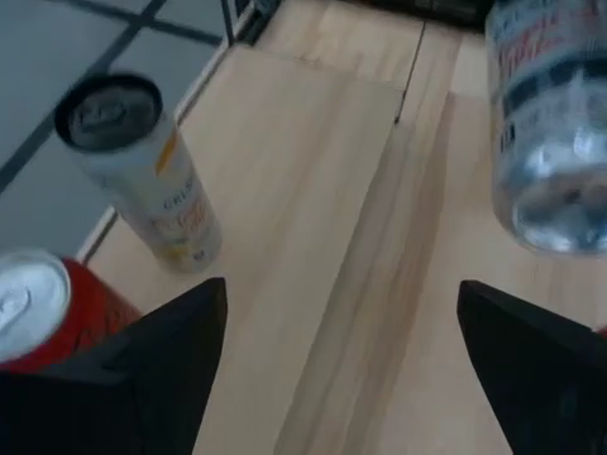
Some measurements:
What's the left-right separation from the fingertips to the slim silver pineapple-print can near (593, 176) in cm? Count left as positive. -7.4
Wrist camera view: which way, up or down, to aim the gripper at the slim silver pineapple-print can near (593, 176)? up
In the direction the gripper is pointing, how far off is the slim silver pineapple-print can near (593, 176) in cm? 2.5
